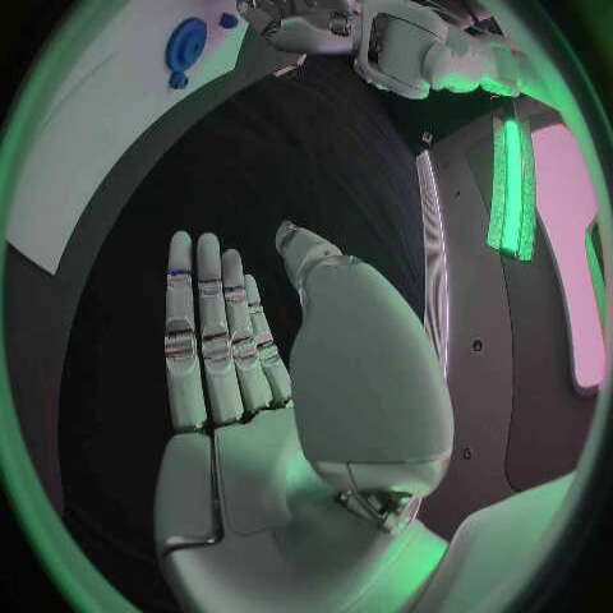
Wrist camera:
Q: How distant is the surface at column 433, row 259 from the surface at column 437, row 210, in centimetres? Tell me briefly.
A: About 65 centimetres.
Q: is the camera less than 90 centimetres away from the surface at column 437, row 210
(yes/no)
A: no
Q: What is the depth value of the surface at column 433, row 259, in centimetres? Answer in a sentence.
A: It's 137 centimetres away.
